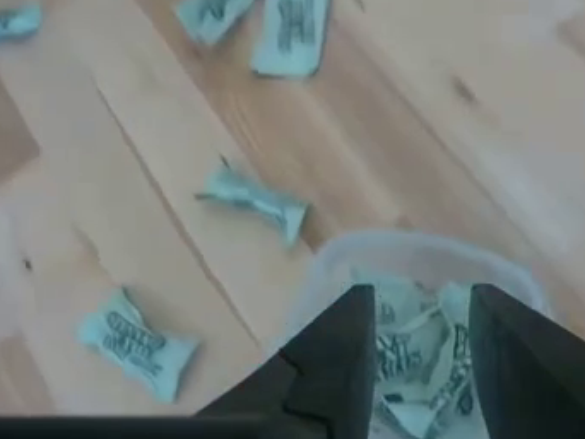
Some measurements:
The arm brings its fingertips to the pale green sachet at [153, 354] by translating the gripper 10.9 centimeters to the left, 9.4 centimeters down and 11.7 centimeters forward.
